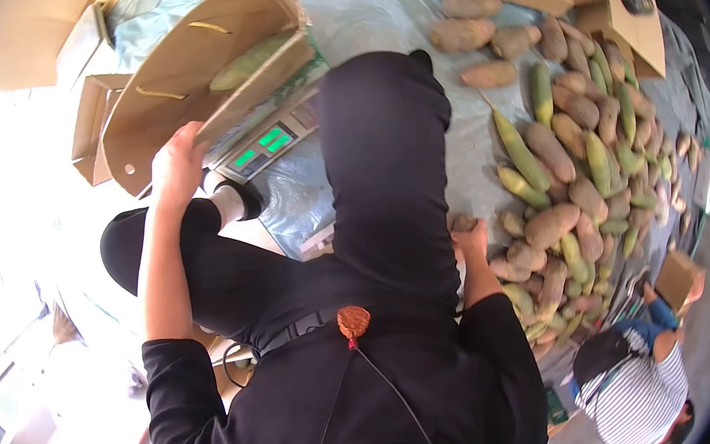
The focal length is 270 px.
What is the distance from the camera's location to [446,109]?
8.44 inches

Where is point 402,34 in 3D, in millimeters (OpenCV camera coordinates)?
(120, -438, 526)

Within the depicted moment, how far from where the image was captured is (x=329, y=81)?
0.218m

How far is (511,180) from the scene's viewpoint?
1.948ft

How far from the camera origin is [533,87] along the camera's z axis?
0.523 m

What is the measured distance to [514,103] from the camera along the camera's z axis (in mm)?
574

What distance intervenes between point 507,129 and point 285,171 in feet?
1.870

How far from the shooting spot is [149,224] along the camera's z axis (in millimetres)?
266

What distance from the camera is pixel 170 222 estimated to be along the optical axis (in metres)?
0.266

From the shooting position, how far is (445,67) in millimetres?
544

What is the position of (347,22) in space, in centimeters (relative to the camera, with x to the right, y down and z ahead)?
(-0.9, -47.5, 52.6)

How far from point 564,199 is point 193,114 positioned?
0.944m

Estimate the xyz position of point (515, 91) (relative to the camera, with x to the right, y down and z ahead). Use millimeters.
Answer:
(424, -329, 557)

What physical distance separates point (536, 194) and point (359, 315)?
56.1 cm

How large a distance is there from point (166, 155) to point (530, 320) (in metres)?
1.011

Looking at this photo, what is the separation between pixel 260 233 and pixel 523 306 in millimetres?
829

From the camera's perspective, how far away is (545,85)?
1.634 ft

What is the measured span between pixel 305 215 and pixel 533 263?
0.646m
